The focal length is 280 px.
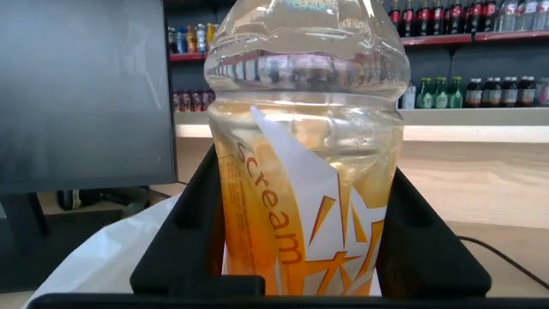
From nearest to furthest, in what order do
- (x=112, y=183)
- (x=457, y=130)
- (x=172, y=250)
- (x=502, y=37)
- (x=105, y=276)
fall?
(x=172, y=250)
(x=105, y=276)
(x=457, y=130)
(x=112, y=183)
(x=502, y=37)

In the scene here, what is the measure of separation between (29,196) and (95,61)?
9.10 inches

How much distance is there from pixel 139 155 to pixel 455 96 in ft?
5.16

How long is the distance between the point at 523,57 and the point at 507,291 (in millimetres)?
1774

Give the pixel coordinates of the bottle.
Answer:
(310, 163)

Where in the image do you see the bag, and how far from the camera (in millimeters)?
(112,252), 166 millimeters

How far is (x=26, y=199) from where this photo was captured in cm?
41.9

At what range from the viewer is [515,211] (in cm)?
42.3

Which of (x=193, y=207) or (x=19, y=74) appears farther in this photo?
(x=19, y=74)

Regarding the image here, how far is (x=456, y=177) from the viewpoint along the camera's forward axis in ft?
1.40

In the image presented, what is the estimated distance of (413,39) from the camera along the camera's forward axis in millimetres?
1437

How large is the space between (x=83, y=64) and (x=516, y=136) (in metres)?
0.54

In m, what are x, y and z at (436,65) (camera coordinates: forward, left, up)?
(1.634, -0.943, 0.513)

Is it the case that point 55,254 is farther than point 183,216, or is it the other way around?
point 55,254

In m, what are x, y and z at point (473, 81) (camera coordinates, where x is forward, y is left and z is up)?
(1.484, -1.057, 0.385)

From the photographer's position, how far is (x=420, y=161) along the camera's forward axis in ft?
1.42

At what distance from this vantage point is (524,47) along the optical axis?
59.44 inches

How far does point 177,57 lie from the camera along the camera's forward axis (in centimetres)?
163.0

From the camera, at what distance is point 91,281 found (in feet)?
0.51
